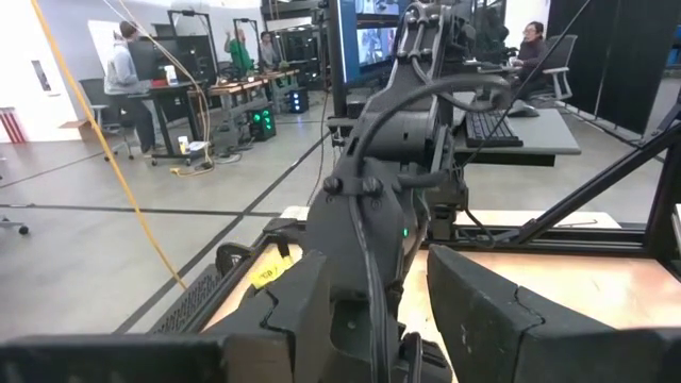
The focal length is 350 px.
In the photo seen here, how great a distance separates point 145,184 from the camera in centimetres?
364.5

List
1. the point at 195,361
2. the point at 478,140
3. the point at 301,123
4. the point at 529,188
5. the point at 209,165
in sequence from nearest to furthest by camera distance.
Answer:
the point at 195,361
the point at 478,140
the point at 529,188
the point at 209,165
the point at 301,123

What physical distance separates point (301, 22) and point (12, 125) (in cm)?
470.8

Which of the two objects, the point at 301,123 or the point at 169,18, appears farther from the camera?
the point at 301,123

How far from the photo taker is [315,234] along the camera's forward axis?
0.205 m

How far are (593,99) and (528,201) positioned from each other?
263.0 centimetres

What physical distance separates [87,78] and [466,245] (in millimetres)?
5912

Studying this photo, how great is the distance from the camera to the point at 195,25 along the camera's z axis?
4.724m

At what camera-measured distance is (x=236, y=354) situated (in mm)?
38

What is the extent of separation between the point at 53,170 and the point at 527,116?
5.307 meters

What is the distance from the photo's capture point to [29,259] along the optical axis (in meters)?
2.416

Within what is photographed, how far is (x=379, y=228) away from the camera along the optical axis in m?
0.195

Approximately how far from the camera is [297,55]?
5624mm

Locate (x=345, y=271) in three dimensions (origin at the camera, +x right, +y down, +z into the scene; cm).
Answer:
(0.1, 4.4, 19.8)

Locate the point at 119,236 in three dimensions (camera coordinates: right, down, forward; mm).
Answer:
(-1713, 320, 2617)

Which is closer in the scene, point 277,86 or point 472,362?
point 472,362

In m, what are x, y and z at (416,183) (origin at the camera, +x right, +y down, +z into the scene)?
(0.050, -0.008, 0.235)

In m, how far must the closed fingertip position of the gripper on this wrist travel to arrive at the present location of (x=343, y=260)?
0.091

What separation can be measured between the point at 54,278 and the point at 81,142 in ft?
13.881

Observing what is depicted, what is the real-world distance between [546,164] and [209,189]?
119.89 inches

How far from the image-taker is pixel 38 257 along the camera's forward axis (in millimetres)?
2423

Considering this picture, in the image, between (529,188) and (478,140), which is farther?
(529,188)

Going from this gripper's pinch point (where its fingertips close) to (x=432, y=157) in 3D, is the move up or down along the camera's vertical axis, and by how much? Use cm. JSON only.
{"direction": "up", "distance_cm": 4.7}

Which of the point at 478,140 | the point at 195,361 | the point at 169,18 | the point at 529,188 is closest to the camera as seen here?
the point at 195,361

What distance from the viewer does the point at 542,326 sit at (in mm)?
57

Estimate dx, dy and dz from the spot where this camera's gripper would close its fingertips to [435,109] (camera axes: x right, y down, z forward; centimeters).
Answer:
(6.3, -8.7, 16.2)

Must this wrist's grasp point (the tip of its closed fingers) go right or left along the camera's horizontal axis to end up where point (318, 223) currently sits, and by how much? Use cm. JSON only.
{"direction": "left", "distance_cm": 2.5}
